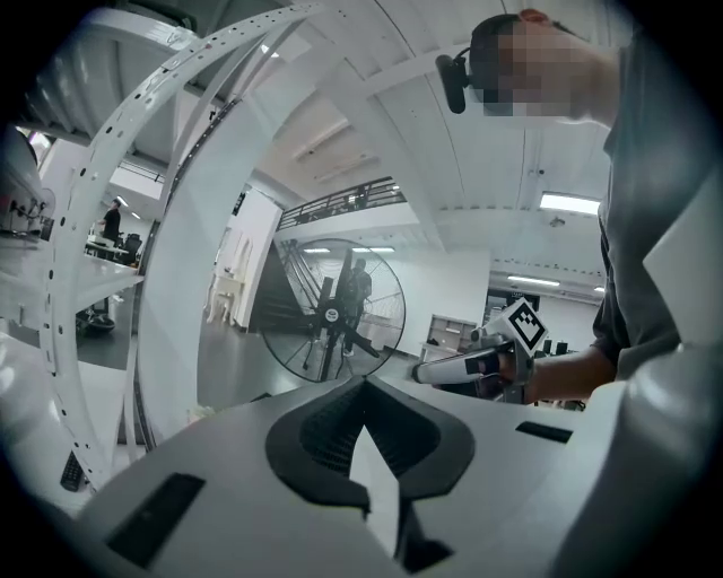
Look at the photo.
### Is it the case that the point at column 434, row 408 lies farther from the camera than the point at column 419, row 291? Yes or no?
no

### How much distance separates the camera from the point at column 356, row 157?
Approximately 4.12 m.

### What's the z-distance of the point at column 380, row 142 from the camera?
I'd estimate 1.48 m.

